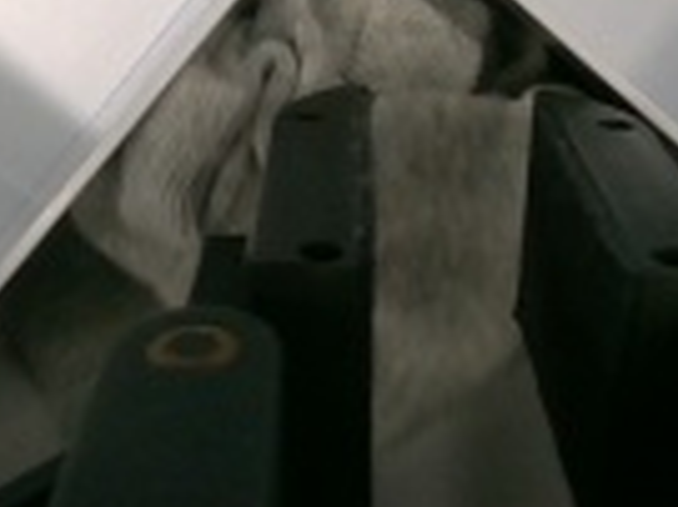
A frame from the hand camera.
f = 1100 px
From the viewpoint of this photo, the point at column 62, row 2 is 5.9 inches away.
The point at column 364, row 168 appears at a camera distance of 3.5 inches.
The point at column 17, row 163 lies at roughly 6.2 inches from the camera.
